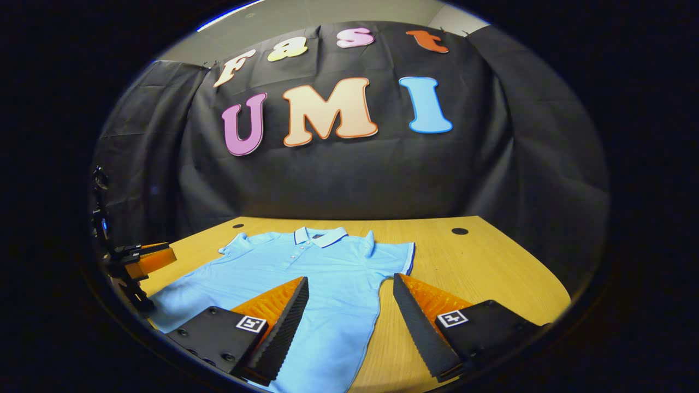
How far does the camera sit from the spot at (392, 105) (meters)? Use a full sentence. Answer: The spot at (392, 105) appears at a camera distance of 0.534 m.
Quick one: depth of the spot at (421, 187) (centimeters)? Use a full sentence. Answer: The spot at (421, 187) is at a depth of 59.4 cm.
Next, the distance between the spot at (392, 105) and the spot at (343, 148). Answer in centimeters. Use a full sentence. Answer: From the spot at (392, 105) to the spot at (343, 148) it is 26.1 cm.
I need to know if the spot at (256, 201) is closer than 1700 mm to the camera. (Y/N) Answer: Y.
